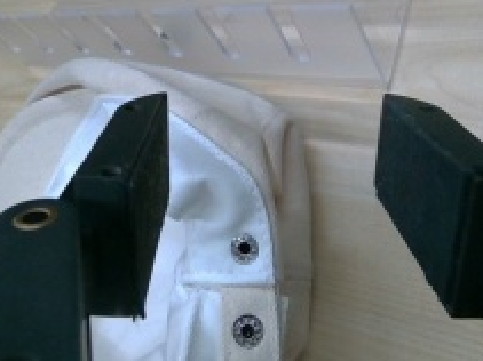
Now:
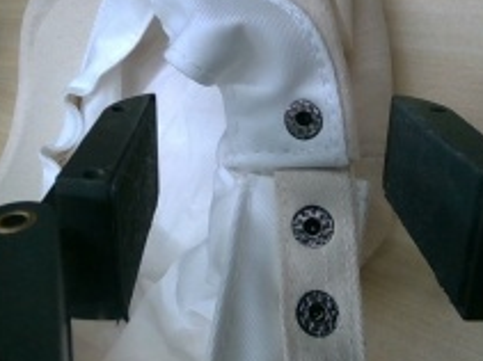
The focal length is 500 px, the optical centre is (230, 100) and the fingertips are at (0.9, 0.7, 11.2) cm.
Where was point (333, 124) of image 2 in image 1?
[265, 253]
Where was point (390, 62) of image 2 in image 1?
[309, 204]
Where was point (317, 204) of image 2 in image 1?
[252, 314]
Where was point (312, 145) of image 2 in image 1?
[250, 268]
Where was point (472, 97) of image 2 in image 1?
[370, 235]
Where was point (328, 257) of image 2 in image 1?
[258, 355]
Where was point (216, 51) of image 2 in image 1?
[186, 196]
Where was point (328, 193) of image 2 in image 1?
[260, 305]
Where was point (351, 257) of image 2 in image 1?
[275, 355]
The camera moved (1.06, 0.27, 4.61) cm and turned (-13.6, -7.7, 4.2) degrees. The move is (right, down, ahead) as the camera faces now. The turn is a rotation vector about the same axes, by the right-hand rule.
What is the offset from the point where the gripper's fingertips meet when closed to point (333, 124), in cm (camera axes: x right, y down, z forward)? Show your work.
In image 1: (265, 253)
Lens distortion: small
Corrected for the turn = (265, 253) rotated by (13.6, 7.7, -4.2) degrees = (338, 126)
Parallax in x = 338 − 333 = 5 px, too small to triangulate
Estimated depth ≈ 9.4 cm
Right of the camera = (x − centre x) × depth ÷ focal length = (333 − 230) × 9.4 ÷ 500 = 1.9 cm
Down from the camera = (y − centre y) × depth ÷ focal length = (124 − 100) × 9.4 ÷ 500 = 0.5 cm
From the fingertips = (right, down, depth) − fingertips = (1.9, 0.5, 9.4) − (0.9, 0.7, 11.2) = (1.0, -0.2, -1.8) cm
Would closing now pinch that exact spot? yes
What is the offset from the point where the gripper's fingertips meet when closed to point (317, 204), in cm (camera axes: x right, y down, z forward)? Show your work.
In image 1: (252, 314)
Lens distortion: small
Corrected for the turn = (252, 314) rotated by (13.6, 7.7, -4.2) degrees = (327, 182)
Parallax in y = 182 − 204 = -22 px
Pixels from centre = 182 − 100 = 82 px
Depth = (focal length × move down − pixels from centre × move ahead) ÷ parallax = (500 × 0.27 − 82 × 4.61) ÷ (-22) = (135 − 378.02) ÷ (-22) = -243.02 ÷ (-22) = 11.0 cm
Right of the camera = (x − centre x) × depth ÷ focal length = (317 − 230) × 11.0 ÷ 500 = 1.9 cm
Down from the camera = (y − centre y) × depth ÷ focal length = (204 − 100) × 11.0 ÷ 500 = 2.3 cm
From the fingertips = (right, down, depth) − fingertips = (1.9, 2.3, 11.0) − (0.9, 0.7, 11.2) = (1.0, 1.6, -0.2) cm
Would closing now pinch that exact spot? maybe
